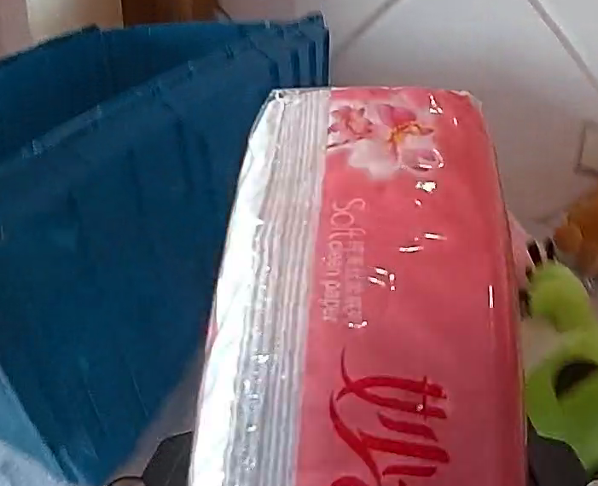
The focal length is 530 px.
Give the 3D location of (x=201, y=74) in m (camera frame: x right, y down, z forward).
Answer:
(-0.080, -0.135, 0.403)

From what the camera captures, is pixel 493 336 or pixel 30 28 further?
pixel 30 28

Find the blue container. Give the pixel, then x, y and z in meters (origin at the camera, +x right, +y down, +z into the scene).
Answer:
[37,226], at (-0.144, -0.010, 0.263)

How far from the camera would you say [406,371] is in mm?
75

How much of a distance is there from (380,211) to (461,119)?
28mm

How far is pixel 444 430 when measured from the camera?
71 mm

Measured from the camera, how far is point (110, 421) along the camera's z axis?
0.376 metres

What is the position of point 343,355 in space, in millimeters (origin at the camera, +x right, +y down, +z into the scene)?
(7, 17, 78)

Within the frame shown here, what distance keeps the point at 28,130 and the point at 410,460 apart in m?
0.739

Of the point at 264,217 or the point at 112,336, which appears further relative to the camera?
the point at 112,336

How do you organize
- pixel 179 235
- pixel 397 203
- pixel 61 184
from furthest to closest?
pixel 179 235 > pixel 61 184 > pixel 397 203

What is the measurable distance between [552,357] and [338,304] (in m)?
0.336

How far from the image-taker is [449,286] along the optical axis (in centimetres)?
8.1

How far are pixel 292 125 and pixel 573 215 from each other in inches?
24.68

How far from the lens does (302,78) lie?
578 millimetres

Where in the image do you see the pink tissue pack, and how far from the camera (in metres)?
(362,406), 0.073 metres

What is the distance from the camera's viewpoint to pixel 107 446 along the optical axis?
0.383 meters

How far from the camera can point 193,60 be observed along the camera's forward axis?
73.6cm

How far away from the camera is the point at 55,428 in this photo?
1.060 feet
